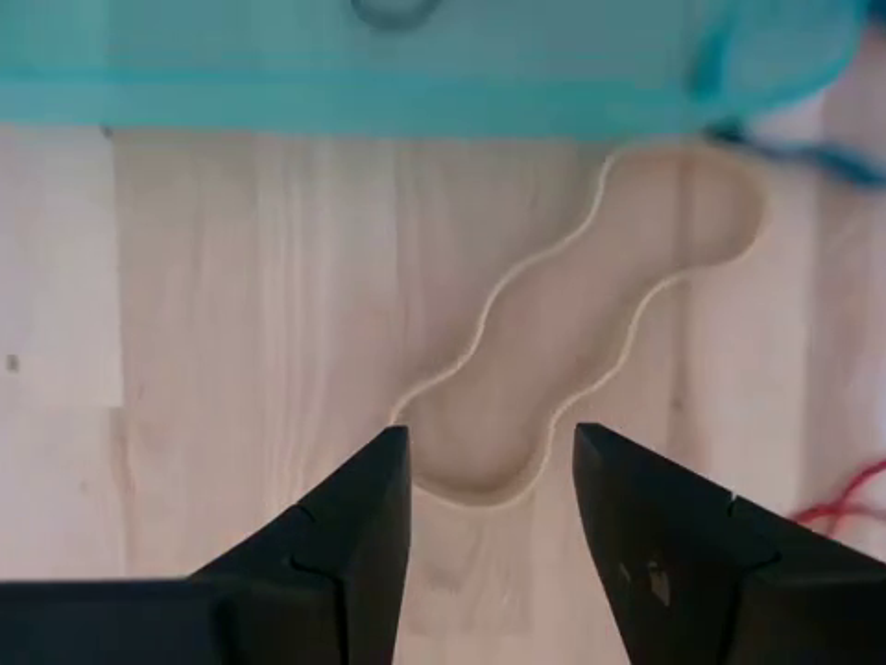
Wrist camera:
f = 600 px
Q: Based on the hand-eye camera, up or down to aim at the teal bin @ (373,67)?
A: up
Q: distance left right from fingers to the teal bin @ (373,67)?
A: 30 mm to the left
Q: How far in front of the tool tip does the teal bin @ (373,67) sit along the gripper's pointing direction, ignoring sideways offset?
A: 115 mm
